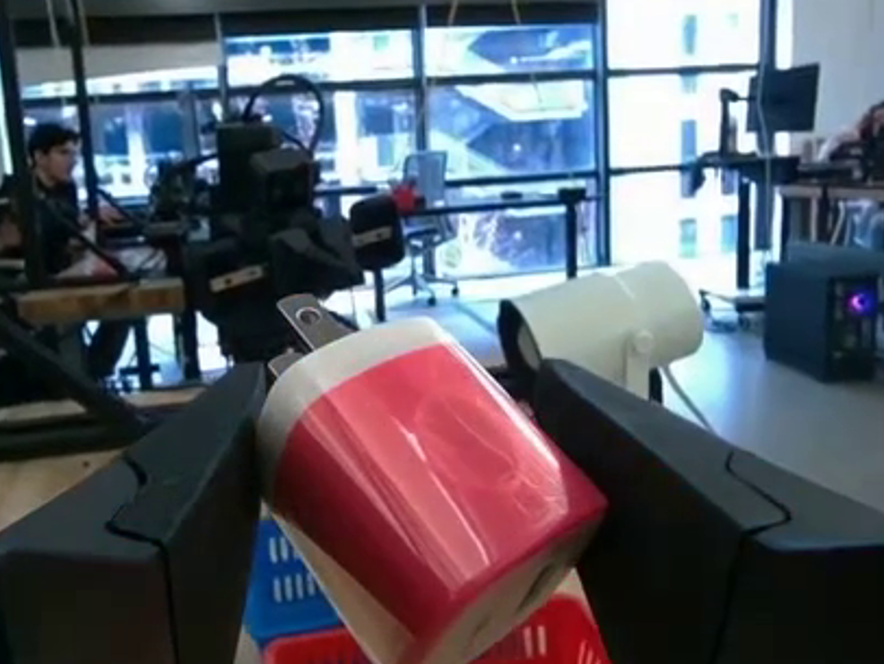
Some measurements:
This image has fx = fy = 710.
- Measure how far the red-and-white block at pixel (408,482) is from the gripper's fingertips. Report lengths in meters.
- Estimated at 0.031 meters.
